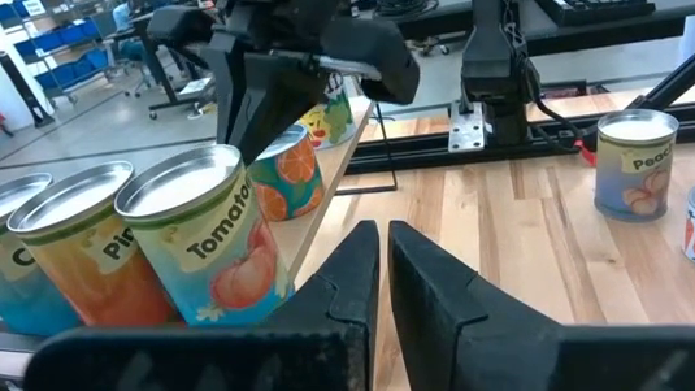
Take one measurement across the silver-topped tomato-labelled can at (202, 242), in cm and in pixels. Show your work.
Real size ≈ 5.9 cm
Edge pixels: (152, 263), (264, 218)
Size in the image = sqrt((264 - 152)^2 + (263 - 218)^2) = 121 px
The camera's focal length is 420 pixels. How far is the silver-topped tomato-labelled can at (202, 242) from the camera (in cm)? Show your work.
Depth = focal length * real size / size in the image = 420 * 5.9 / 121 = 20.5 cm
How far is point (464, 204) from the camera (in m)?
0.535
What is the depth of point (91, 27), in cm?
497.5
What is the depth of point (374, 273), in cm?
7.6
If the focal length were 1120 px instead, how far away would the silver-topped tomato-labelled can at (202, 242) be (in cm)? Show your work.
Depth = focal length * real size / size in the image = 1120 * 5.9 / 121 = 54.6 cm
